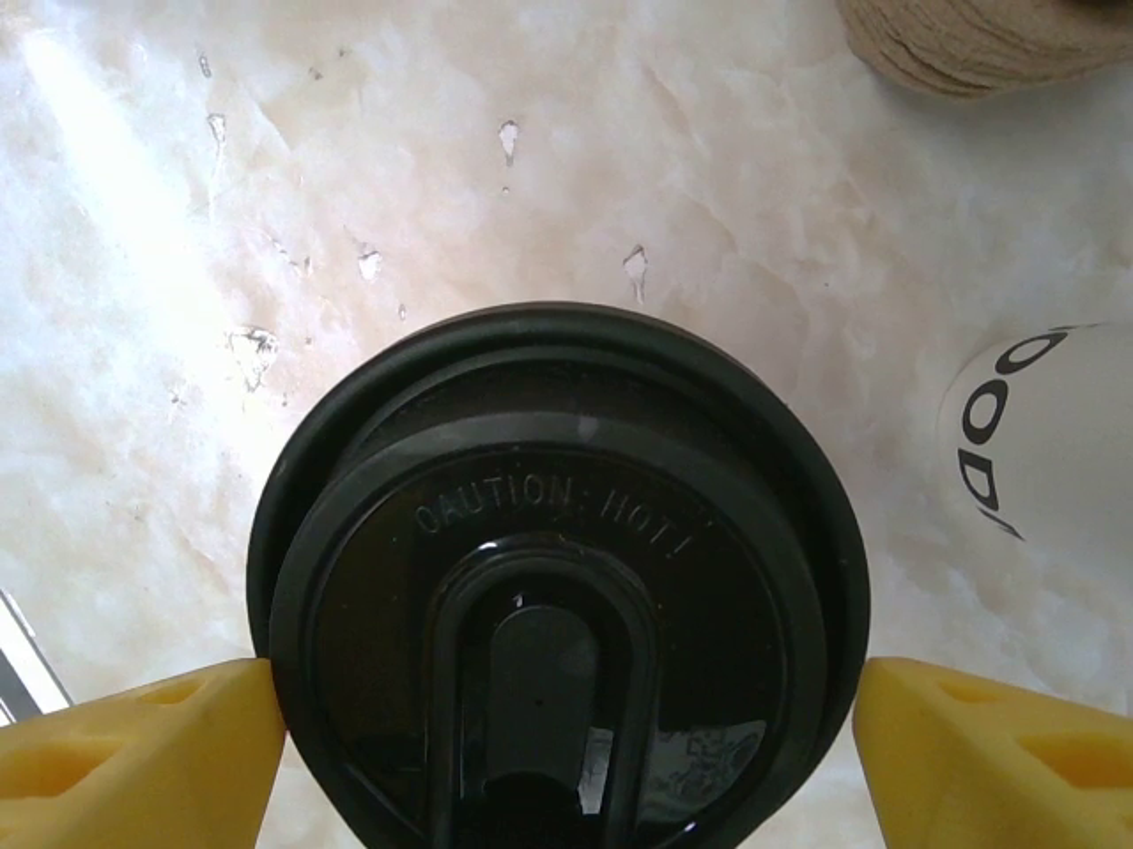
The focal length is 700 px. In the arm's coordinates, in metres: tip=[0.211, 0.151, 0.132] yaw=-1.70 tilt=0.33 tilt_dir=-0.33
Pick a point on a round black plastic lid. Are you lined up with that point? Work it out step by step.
Round black plastic lid: at (560, 591)
Where the gripper would land: (571, 694)
Offset right in the image ≈ -0.002 m
Offset up in the image ≈ 0.018 m
Image right, in the arm's axes = (cos(yaw), sin(yaw)) = (cos(-1.70), sin(-1.70)) = (-0.129, -0.992)
Image up, in the arm's axes = (-sin(yaw), cos(yaw)) = (0.992, -0.129)
Move = offset right * image right + offset up * image up = -0.002 * (-0.129, -0.992) + 0.018 * (0.992, -0.129) = (0.018, 0.000) m
Target = tip + move = (0.211, 0.151) + (0.018, 0.000) = (0.229, 0.151) m
Distance to move = sqrt(0.018^2 + 0.000^2) = 0.018 m
Lined up (within 0.02 m)? 0.018 < 0.02, so yes
